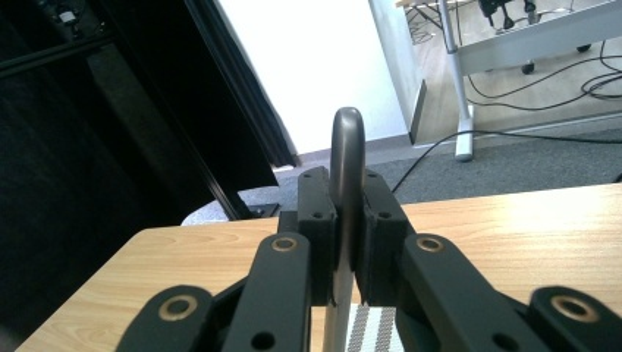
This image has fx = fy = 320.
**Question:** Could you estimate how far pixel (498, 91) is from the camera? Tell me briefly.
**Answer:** Around 1.77 metres.

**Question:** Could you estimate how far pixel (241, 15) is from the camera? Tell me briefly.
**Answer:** Around 1.69 metres.

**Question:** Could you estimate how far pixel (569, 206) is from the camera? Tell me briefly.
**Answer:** Around 0.28 metres.

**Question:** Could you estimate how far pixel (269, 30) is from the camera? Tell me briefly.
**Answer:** Around 1.68 metres.

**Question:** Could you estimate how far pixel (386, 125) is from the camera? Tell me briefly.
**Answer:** Around 1.72 metres.

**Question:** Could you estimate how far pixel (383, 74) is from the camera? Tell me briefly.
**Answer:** Around 1.57 metres.

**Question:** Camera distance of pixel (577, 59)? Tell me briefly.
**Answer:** The camera is 1.71 metres from pixel (577, 59).

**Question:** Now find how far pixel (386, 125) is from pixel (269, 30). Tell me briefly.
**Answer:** About 0.80 metres apart.

